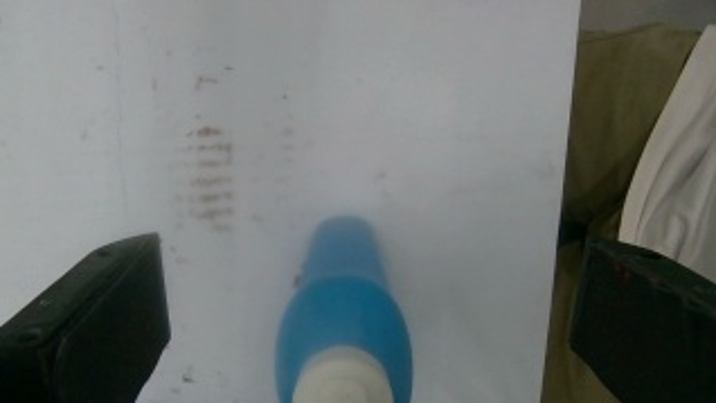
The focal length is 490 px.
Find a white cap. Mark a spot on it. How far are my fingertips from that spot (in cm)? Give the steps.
Where the fingertips would meet: pixel (361, 258), depth ~ 11.4 cm
White cap: pixel (345, 392), depth ~ 14.9 cm
Ahead = object depth - fingertip depth = 14.9 - 11.4 = 3.5 cm
Right of the fingertips ~ -0.2 cm
Down from the fingertips ~ 4.3 cm
Straight-line distance = sqrt(ahead**2 + right**2 + down**2) = sqrt(3.5**2 + (-0.2)**2 + 4.3**2) = 5.5 cm
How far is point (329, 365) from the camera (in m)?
0.15
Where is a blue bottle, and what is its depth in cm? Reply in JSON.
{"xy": [345, 352], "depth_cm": 15.6}
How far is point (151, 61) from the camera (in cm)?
32.0
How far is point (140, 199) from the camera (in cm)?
33.3
